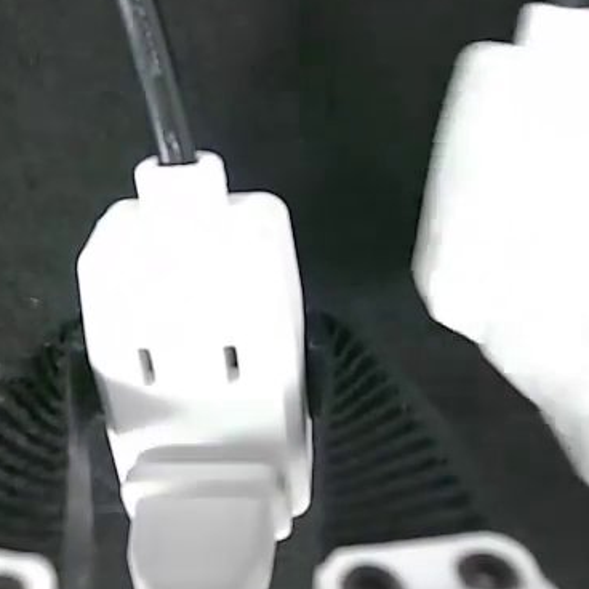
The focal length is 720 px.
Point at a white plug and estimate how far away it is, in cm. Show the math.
Location: (189, 284)
Edge pixels: (105, 404), (303, 378)
Apparent size = √((303 - 105)² + (404 - 378)²) = 200 px
Actual size ≈ 3.1 cm
Distance = focal length · actual size / apparent size = 720 · 3.1 / 200 = 11.2 cm
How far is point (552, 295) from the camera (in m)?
0.117
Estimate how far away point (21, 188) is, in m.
0.146
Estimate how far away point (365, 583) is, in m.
0.075
